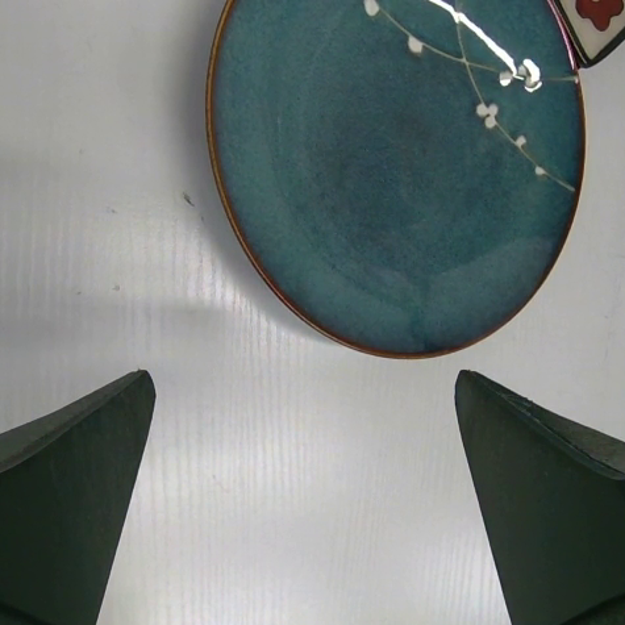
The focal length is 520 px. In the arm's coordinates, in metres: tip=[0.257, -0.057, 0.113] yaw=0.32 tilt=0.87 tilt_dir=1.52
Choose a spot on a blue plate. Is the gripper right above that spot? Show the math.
Blue plate: at (398, 144)
Where the gripper would land: (219, 342)
Error right in the image: about 0.093 m
Error up in the image: about 0.099 m
Image right, in the arm's axes = (cos(yaw), sin(yaw)) = (cos(0.32), sin(0.32)) = (0.949, 0.315)
Image up, in the arm's axes = (-sin(yaw), cos(yaw)) = (-0.315, 0.949)
Move = error right * image right + error up * image up = 0.093 * (0.949, 0.315) + 0.099 * (-0.315, 0.949) = (0.057, 0.123) m
Goal = tip + move = (0.257, -0.057) + (0.057, 0.123) = (0.314, 0.066) m
Distance to move = sqrt(0.057^2 + 0.123^2) = 0.136 m
Lined up (within 0.02 m)? 0.136 >= 0.02, so no
